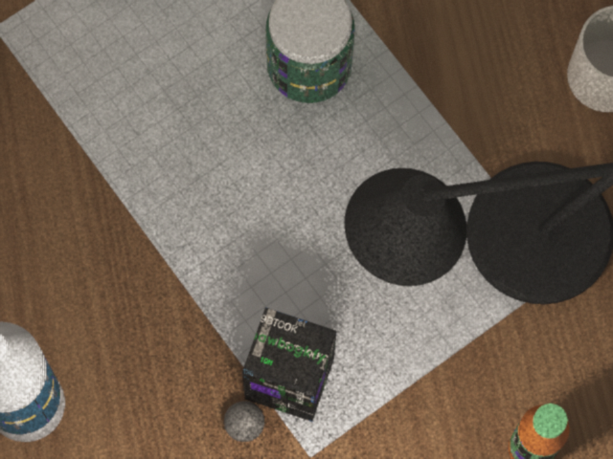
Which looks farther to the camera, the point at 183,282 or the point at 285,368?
the point at 183,282

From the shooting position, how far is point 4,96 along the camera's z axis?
1.995m

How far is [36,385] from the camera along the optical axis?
1.729 metres

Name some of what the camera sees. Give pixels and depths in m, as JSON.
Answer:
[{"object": "box", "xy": [288, 364], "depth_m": 1.786}, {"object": "bottle", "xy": [539, 433], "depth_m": 1.758}]

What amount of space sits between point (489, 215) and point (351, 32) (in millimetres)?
232

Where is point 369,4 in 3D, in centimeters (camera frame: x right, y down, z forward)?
(6.6, -23.8, 202.7)

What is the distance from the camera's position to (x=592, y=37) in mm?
1996

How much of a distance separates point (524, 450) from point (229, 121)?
46.2cm

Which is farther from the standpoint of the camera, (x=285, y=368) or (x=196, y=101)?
(x=196, y=101)

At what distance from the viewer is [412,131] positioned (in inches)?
78.21

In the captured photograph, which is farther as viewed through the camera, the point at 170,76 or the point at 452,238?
the point at 170,76

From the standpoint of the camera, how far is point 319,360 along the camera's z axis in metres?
1.787

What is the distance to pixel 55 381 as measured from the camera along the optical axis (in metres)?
1.824

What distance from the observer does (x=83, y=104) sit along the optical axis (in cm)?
199.2

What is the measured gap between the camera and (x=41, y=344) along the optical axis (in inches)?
75.57

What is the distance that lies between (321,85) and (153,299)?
0.275 meters

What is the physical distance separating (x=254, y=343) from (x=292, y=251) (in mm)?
182

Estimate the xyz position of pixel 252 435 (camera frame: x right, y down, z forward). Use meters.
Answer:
(-0.053, 0.200, 1.866)
